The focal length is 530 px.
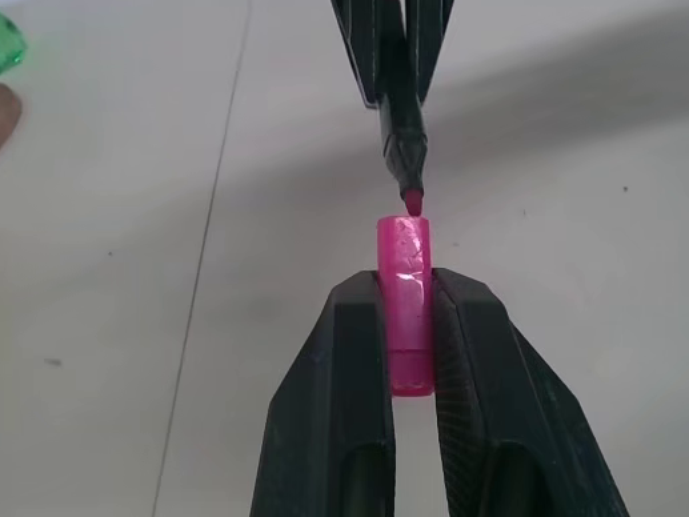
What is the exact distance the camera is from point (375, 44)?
121mm

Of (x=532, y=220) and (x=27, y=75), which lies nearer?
(x=532, y=220)

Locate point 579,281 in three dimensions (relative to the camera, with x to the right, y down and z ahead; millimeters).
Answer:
(105, 10, 234)

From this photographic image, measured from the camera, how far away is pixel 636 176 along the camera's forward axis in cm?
25.2

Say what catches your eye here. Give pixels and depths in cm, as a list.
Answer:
- pink cap (404, 307): 9.4 cm
- marker (399, 133): 11.3 cm

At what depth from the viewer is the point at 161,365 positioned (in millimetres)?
294

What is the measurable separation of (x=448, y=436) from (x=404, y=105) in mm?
73

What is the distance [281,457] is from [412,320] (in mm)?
38

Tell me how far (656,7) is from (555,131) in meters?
0.113

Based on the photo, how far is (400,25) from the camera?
5.02 inches

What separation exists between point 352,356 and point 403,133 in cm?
5.9

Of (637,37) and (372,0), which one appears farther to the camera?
(637,37)

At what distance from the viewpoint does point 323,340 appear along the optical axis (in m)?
0.076

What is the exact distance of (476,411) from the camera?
0.064 meters

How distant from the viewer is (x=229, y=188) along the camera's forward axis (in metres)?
0.353

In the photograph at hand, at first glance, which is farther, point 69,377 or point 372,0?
point 69,377

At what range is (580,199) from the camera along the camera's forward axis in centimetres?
25.5

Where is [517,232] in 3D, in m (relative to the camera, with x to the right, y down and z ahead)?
(0.085, -0.013, 0.257)
